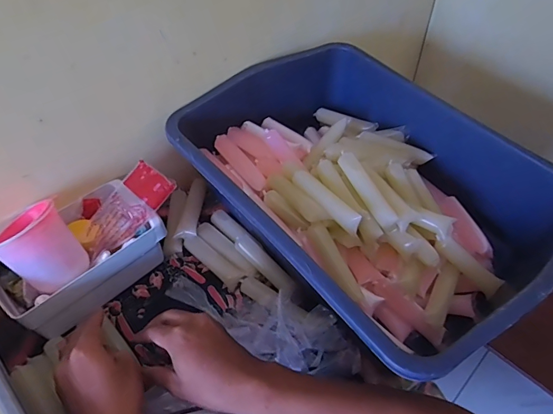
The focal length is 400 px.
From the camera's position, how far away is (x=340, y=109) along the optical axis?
72.0 centimetres

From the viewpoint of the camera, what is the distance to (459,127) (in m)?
0.570

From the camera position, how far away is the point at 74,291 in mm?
485

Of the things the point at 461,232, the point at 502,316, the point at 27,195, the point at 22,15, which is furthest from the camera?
the point at 461,232

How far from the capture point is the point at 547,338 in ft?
2.816

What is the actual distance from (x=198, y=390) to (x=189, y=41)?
434mm

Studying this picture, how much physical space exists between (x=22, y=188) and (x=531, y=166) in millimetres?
637

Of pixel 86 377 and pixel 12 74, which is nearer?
pixel 86 377

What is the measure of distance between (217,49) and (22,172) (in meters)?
0.297

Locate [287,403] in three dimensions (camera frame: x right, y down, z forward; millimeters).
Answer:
(11, 187, 373)

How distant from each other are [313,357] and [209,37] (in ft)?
1.467

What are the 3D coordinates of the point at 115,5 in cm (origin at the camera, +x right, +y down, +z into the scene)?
(-18.0, -22.7, 46.9)

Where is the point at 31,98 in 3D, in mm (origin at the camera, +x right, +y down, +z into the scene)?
(-266, -118, 457)

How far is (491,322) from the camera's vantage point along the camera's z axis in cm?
36.7

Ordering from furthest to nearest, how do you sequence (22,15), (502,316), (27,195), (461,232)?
(461,232) > (27,195) > (22,15) > (502,316)

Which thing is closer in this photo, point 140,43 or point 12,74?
point 12,74

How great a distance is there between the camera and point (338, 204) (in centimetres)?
49.4

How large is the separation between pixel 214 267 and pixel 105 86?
0.269 meters

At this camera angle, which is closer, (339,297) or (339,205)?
(339,297)

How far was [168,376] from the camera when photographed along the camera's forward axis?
412 mm

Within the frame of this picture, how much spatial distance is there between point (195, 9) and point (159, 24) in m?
0.052

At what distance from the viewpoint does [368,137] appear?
2.042 feet

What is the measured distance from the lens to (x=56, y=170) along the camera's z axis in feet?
1.671
